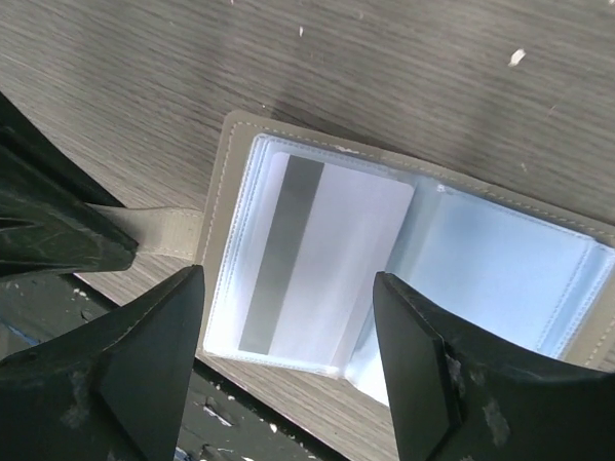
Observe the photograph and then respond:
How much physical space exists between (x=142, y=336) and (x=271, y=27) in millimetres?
140

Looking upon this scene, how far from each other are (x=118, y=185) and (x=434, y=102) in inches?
6.45

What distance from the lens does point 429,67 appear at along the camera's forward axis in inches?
6.41

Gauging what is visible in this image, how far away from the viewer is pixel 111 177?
0.764 ft

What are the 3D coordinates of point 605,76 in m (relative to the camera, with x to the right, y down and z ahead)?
(0.095, -0.049, 0.144)

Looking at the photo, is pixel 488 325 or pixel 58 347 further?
pixel 488 325

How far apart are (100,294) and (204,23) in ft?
0.546

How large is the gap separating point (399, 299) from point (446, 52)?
9.6 centimetres

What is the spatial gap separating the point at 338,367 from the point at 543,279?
88 millimetres

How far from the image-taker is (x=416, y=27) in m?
0.161

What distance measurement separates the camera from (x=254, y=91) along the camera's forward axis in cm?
19.1

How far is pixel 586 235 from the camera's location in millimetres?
153

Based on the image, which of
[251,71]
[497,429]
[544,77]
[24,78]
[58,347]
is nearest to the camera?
[497,429]

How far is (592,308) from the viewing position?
0.530ft

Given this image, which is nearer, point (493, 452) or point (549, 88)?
point (493, 452)

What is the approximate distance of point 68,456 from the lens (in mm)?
63

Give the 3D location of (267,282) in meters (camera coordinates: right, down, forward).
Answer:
(-0.016, 0.020, 0.174)

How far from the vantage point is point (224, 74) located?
194 mm

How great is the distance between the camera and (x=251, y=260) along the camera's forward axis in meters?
0.170

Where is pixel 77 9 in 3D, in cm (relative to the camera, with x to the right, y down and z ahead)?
(-11.5, -11.0, 21.6)

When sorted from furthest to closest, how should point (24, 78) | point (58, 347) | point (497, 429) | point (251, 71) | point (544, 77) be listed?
point (24, 78) → point (251, 71) → point (544, 77) → point (58, 347) → point (497, 429)

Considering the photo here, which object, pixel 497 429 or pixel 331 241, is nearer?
pixel 497 429

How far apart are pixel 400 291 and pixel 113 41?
185 mm
